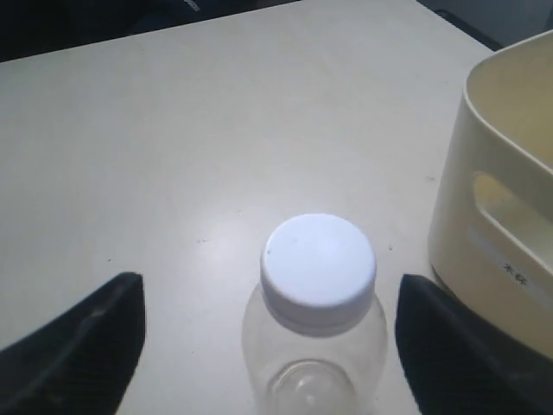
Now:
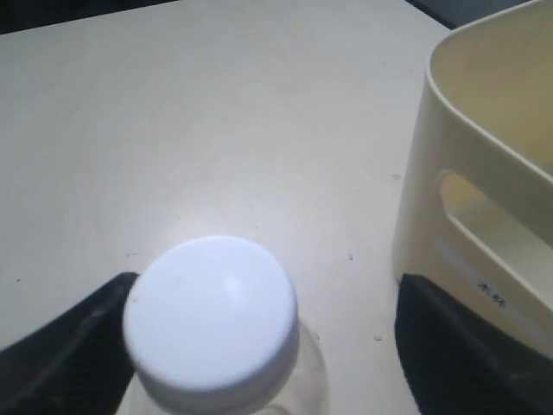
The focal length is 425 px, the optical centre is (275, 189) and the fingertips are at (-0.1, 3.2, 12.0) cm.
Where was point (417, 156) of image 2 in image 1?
[454, 160]
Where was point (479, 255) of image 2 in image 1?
[504, 241]
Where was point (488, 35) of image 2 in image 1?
[519, 58]
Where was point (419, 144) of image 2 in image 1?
[455, 150]
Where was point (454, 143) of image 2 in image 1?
[485, 150]
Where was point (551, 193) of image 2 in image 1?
out of view
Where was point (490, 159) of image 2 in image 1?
[515, 163]
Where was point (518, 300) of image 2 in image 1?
[536, 278]
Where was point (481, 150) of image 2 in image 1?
[508, 156]
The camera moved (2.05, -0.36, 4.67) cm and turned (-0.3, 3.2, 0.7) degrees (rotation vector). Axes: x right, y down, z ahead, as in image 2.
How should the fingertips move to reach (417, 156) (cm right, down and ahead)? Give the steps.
Match in image 1: (454, 160)
Lens distortion: small
Without the rotation = (454, 160) rotated by (0.3, -3.2, -0.7) degrees = (426, 156)
Parallax in x = 426 - 417 = 9 px, too small to triangulate
Depth ≈ 20.4 cm
Right of the camera = (x - centre x) * depth / focal length = (417 - 275) * 20.4 / 425 = 6.8 cm
Down from the camera = (y - centre y) * depth / focal length = (156 - 189) * 20.4 / 425 = -1.6 cm
From the fingertips = (right, down, depth) - fingertips = (6.8, -1.6, 20.4) - (-0.1, 3.2, 12.0) = (6.9, -4.8, 8.4) cm
Between the fingers? no
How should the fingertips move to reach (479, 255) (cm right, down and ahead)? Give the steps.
Match in image 1: (504, 241)
Lens distortion: small
Without the rotation = (504, 241) rotated by (0.3, -3.2, -0.7) degrees = (475, 235)
Parallax in y = 235 - 255 = -20 px
Pixels from centre = 235 - 189 = 46 px
Depth = (focal length * move down - pixels from centre * move ahead) / parallax = (425 * (-0.36) - 46 * 4.67) / (-20) = (-153 - 214.82) / (-20) = -367.82 / (-20) = 18.4 cm
Right of the camera = (x - centre x) * depth / focal length = (479 - 275) * 18.4 / 425 = 8.8 cm
Down from the camera = (y - centre y) * depth / focal length = (255 - 189) * 18.4 / 425 = 2.9 cm
From the fingertips = (right, down, depth) - fingertips = (8.8, 2.9, 18.4) - (-0.1, 3.2, 12.0) = (8.9, -0.3, 6.4) cm
Between the fingers? no
